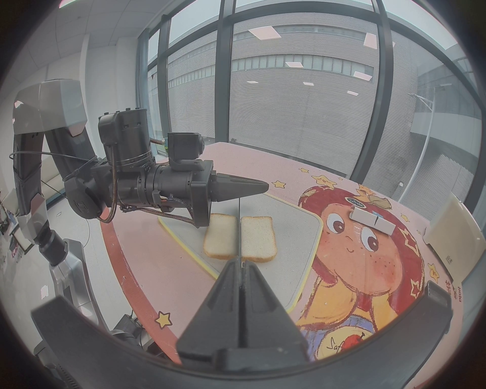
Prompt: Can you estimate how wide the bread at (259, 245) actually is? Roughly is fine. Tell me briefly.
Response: Close to 5cm.

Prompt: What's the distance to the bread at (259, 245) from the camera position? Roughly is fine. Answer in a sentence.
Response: Its depth is about 17cm.

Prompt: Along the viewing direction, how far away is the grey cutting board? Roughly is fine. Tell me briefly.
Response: Estimated at 21cm.

